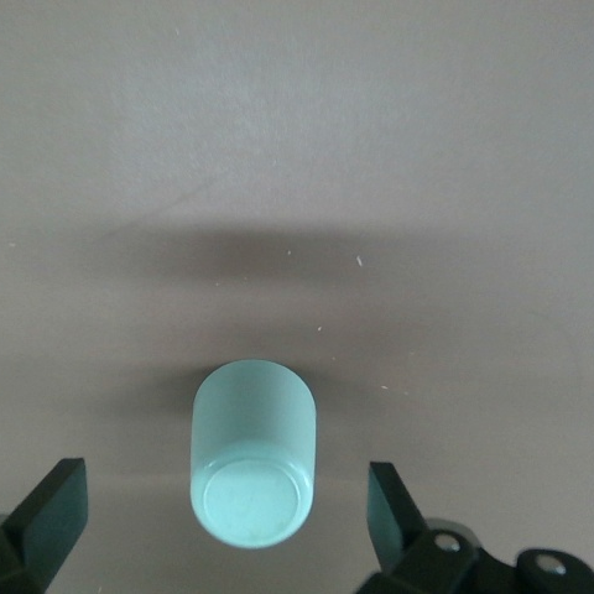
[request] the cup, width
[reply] 2.5 inches
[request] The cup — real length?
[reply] 4.0 inches
